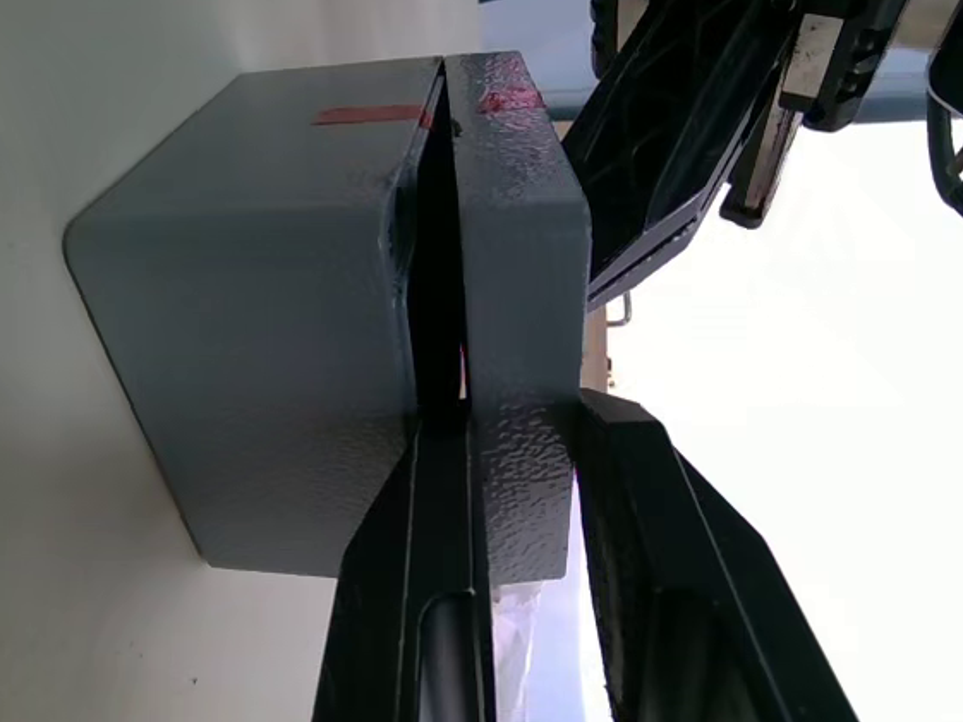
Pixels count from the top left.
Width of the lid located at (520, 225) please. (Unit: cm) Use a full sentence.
The lid located at (520, 225) measures 1.5 cm across.

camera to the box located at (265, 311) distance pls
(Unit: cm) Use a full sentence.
Measured from the camera, the box located at (265, 311) is 8.4 cm away.

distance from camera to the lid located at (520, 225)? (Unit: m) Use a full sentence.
The camera sees the lid located at (520, 225) at a depth of 0.079 m.

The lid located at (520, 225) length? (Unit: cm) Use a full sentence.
In real life, the lid located at (520, 225) is about 10.3 cm long.

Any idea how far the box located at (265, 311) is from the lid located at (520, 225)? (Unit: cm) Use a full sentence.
The box located at (265, 311) and the lid located at (520, 225) are 3.3 cm apart.

